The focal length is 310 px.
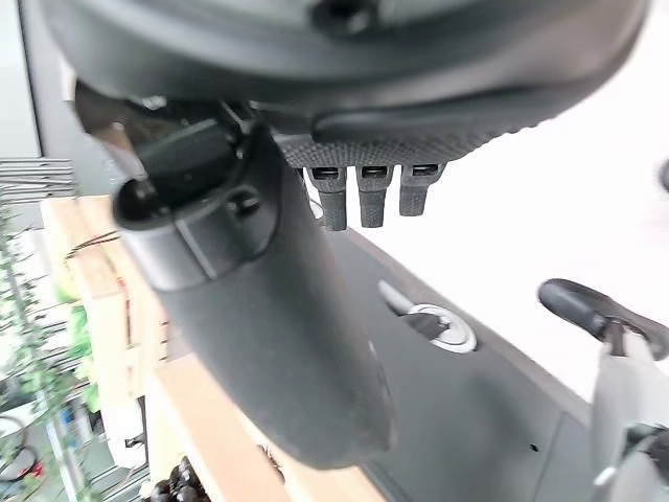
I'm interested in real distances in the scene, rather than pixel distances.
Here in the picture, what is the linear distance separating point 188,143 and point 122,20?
0.058ft

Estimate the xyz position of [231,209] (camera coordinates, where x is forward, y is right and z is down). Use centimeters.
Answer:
(5.1, -1.7, -0.8)

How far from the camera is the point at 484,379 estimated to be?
53.4 centimetres

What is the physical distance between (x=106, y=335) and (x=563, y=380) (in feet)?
2.817

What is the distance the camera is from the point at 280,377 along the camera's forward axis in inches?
2.49

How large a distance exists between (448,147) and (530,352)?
0.635 meters

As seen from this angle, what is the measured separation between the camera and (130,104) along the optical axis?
0.051 meters

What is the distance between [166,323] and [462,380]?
2.033ft

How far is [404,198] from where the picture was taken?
16.5cm

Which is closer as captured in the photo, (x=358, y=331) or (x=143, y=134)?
(x=143, y=134)

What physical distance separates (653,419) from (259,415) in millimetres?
398

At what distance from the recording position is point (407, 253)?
699 millimetres

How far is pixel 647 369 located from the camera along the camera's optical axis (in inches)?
14.17

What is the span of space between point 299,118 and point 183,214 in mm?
30

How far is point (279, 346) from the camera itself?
0.200 ft

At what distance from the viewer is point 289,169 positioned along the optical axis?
6.2 cm

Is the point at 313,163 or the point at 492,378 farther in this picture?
the point at 492,378

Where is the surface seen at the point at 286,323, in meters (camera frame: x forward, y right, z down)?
(0.061, -0.009, 0.012)

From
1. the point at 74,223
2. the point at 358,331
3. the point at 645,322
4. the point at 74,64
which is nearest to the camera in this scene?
the point at 74,64

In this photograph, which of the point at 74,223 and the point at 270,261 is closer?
the point at 270,261

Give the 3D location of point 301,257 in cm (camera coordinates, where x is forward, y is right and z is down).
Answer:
(6.1, -0.6, 0.0)

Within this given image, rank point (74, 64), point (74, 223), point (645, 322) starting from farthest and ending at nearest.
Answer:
1. point (74, 223)
2. point (645, 322)
3. point (74, 64)

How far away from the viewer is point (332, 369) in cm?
6.7
